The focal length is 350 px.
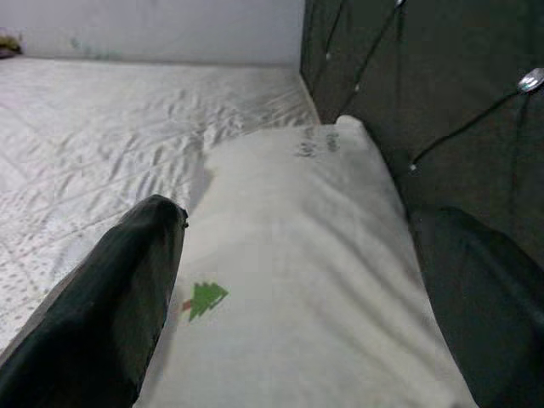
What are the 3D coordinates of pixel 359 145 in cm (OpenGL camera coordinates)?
(14.4, 9.3, -57.8)

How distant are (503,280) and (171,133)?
0.91 metres

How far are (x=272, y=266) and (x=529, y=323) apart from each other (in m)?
0.29

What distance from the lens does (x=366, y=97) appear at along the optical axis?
2.117ft

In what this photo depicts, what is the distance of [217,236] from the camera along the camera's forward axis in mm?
403

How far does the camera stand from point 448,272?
8.3 centimetres

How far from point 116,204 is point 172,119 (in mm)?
378

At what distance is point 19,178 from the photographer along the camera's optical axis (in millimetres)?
716

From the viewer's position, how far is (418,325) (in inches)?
11.51

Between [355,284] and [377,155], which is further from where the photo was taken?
[377,155]

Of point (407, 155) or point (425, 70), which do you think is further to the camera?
point (407, 155)

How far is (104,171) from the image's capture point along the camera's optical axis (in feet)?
2.48

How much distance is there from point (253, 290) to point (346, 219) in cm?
13.3

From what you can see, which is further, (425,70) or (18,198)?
(18,198)

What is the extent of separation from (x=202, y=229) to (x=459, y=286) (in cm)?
37.2

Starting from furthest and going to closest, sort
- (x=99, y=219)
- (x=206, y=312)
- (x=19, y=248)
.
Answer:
(x=99, y=219) > (x=19, y=248) > (x=206, y=312)

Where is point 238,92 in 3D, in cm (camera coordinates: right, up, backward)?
(-11.3, 35.9, -113.4)

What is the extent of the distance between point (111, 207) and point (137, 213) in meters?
0.64

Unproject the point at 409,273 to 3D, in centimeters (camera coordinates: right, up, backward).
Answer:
(13.5, -7.1, -34.2)

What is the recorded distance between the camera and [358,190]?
17.52 inches

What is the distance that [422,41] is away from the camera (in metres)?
0.45

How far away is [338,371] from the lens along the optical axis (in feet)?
0.90

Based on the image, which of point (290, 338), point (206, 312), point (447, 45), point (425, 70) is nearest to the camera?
point (290, 338)
